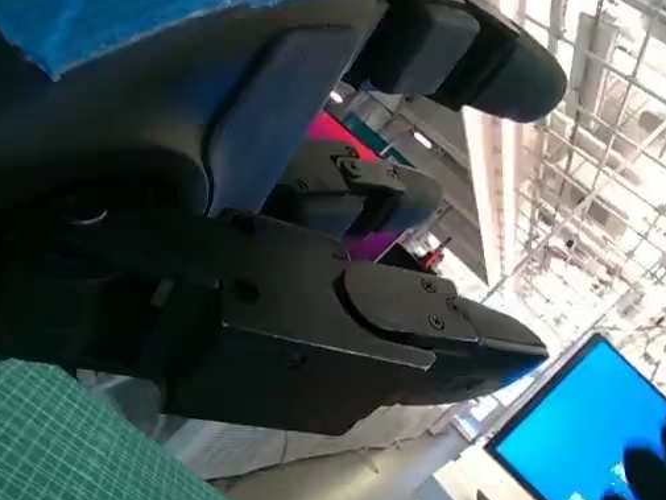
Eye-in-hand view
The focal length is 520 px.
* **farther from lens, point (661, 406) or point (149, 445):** Point (661, 406)
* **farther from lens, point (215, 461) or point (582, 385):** Point (215, 461)
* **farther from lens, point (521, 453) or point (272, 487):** Point (272, 487)
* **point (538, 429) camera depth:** 1.030 meters
